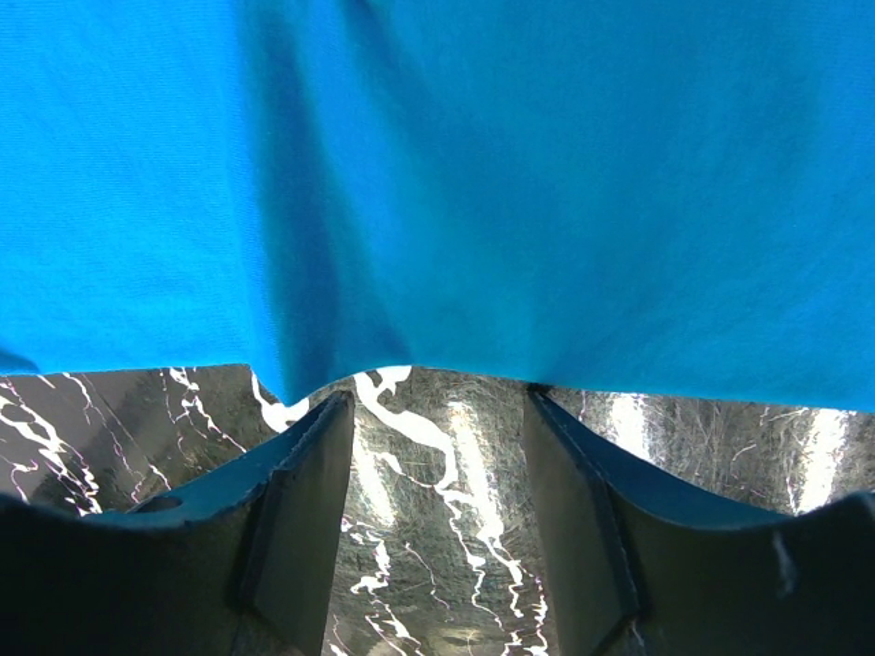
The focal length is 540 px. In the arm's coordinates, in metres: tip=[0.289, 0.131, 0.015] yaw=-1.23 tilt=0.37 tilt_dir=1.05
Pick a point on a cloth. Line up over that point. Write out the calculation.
Cloth: pixel (594, 194)
Going straight down, the gripper lands at: (443, 386)
Error right in the image ≈ 0.033 m
Error up in the image ≈ 0.061 m
Image right, in the arm's axes = (cos(yaw), sin(yaw)) = (cos(-1.23), sin(-1.23)) = (0.334, -0.942)
Image up, in the arm's axes = (-sin(yaw), cos(yaw)) = (0.942, 0.334)
Move = error right · image right + error up · image up = 0.033 · (0.334, -0.942) + 0.061 · (0.942, 0.334) = (0.068, -0.011) m
Target = tip + move = (0.289, 0.131) + (0.068, -0.011) = (0.357, 0.120) m
Length of the move = √(0.068² + (-0.011)²) = 0.069 m
Lined up to begin with (within 0.02 m)? 0.069 ≥ 0.02, so no
